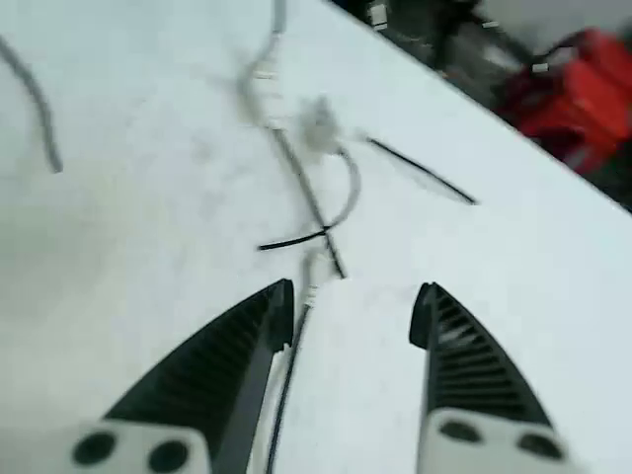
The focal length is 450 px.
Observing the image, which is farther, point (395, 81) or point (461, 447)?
point (395, 81)

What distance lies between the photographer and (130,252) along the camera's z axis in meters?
0.28

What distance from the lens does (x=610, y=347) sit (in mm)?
416

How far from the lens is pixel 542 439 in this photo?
0.08 m

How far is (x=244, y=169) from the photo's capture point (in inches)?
13.11

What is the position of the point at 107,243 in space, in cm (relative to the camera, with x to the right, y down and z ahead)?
(-12.4, 0.8, 27.3)

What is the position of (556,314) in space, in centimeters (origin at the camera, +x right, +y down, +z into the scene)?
(22.0, 7.5, 40.4)

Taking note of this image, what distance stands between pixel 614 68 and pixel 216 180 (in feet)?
5.48

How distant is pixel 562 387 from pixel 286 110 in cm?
32.6

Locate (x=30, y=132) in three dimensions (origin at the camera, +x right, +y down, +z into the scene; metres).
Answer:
(-0.175, -0.061, 0.281)

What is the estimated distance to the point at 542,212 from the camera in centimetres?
44.8

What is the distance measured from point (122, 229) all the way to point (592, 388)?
1.316ft

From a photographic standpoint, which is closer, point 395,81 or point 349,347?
point 349,347

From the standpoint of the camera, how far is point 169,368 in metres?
0.09

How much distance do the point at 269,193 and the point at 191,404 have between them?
25.5 centimetres

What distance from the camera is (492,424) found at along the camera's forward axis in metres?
0.08

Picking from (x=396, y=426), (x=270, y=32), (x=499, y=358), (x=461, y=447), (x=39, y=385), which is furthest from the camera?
(x=270, y=32)

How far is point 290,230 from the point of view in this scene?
1.078ft

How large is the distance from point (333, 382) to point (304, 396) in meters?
0.02

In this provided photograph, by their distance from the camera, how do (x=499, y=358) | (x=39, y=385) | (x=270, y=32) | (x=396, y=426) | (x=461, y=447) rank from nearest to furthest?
1. (x=461, y=447)
2. (x=499, y=358)
3. (x=39, y=385)
4. (x=396, y=426)
5. (x=270, y=32)

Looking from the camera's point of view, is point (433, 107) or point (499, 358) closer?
point (499, 358)

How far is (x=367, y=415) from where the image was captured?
0.30 meters
